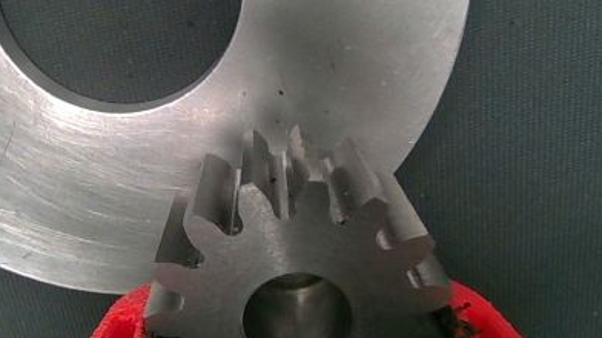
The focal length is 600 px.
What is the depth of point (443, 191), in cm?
13.3
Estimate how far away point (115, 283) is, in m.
0.14
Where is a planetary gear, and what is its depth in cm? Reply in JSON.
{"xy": [300, 284], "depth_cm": 8.8}
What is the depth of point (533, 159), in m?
0.13
